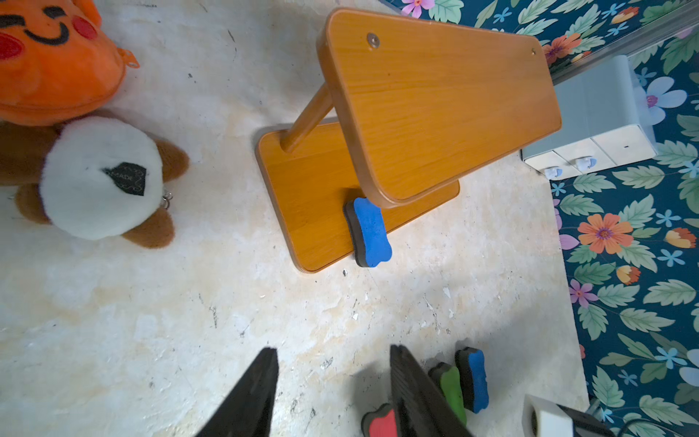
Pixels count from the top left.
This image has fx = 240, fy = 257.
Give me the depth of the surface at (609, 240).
570 mm

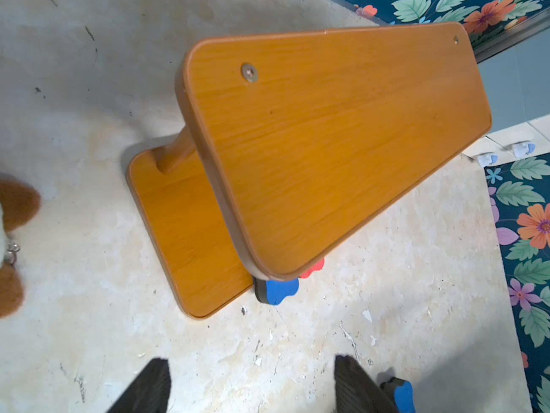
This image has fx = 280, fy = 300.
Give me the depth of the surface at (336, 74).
153 mm

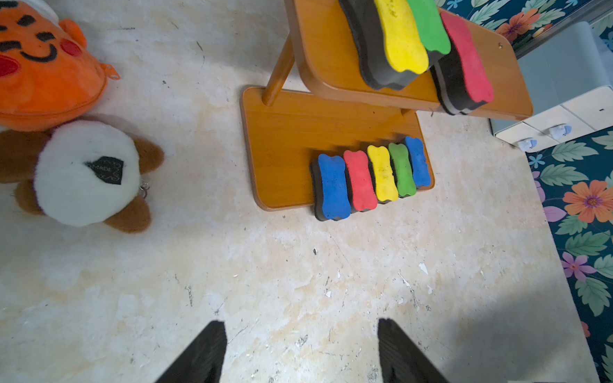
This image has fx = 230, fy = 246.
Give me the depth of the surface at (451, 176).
425 mm

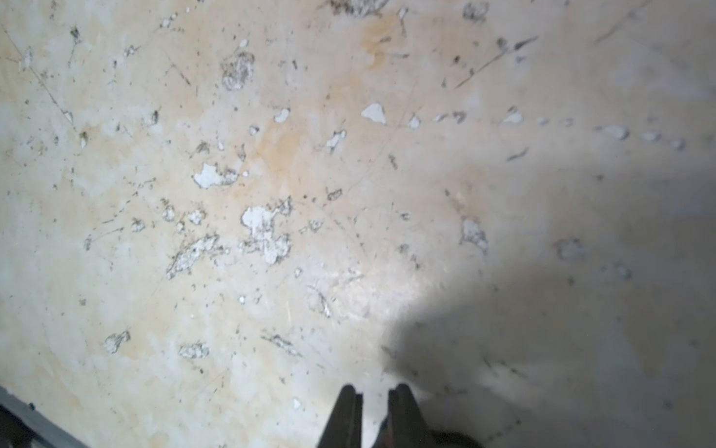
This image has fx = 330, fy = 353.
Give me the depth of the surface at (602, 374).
84 mm

